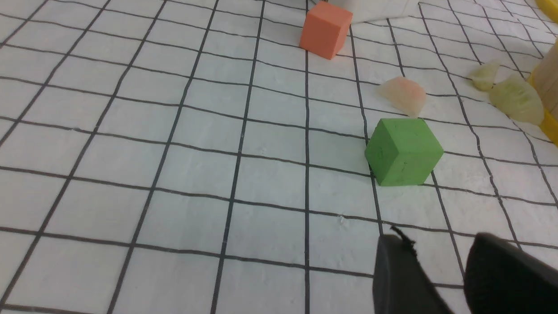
- Of the pinkish dumpling at (403, 95) and the green cube at (404, 152), which has the smaller depth?
- The green cube, I think.
- What is the depth value of pixel (124, 121)? (Unit: cm)
- 28.5 centimeters, roughly.
- depth of pixel (328, 261)
(Unit: cm)
- Roughly 24.0 centimeters.
- is pixel (54, 297) closer than 30 centimeters to the camera
(yes/no)
- Yes.
- Which is farther from the spot the photo was taken from, pixel (305, 197) or pixel (552, 36)?
- I think pixel (552, 36).
- Tell me how far into the scene pixel (512, 64) sits, measured from the camera. (Unit: cm)
- Its depth is about 48.4 centimeters.
- From the camera's point of view, is pixel (408, 145) more than 12 centimeters away? (yes/no)
- Yes.
- I want to know how far the pinkish dumpling at (403, 95) is from pixel (552, 36). (Unit: cm)
- Roughly 37.0 centimeters in a straight line.
